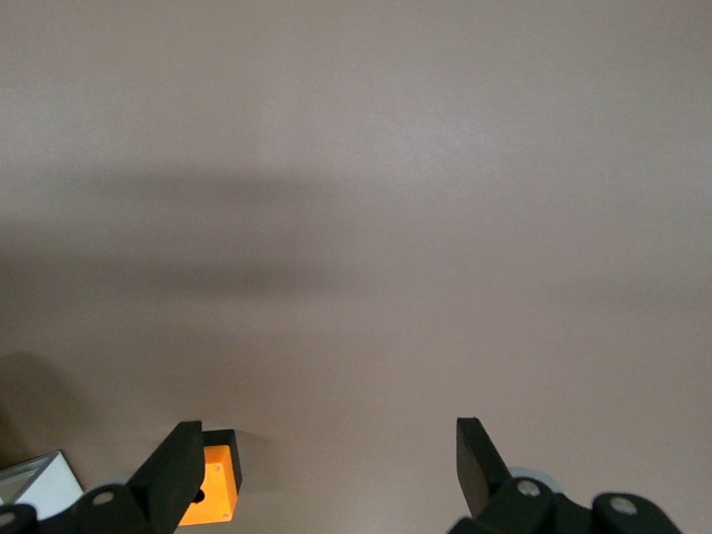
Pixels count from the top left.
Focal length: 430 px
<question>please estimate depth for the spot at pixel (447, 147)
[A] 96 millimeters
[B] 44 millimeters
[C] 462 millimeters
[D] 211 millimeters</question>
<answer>[C]</answer>
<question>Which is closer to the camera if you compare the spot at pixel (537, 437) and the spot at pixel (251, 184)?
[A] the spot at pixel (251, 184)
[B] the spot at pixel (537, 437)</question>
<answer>[A]</answer>
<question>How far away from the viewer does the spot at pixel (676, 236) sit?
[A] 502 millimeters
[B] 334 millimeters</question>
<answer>[A]</answer>
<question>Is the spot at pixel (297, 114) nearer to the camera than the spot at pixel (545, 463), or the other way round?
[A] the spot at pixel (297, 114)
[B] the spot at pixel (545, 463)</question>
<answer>[A]</answer>
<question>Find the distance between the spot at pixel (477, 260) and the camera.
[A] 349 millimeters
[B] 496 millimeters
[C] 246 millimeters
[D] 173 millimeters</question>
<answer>[B]</answer>
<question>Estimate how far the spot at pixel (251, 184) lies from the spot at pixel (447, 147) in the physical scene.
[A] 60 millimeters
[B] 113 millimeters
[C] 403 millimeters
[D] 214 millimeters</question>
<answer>[D]</answer>
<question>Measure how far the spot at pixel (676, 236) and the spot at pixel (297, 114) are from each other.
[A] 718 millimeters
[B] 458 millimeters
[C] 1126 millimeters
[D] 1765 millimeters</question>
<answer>[B]</answer>
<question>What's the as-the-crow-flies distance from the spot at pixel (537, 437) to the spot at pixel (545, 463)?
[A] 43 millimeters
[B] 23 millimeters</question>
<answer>[A]</answer>
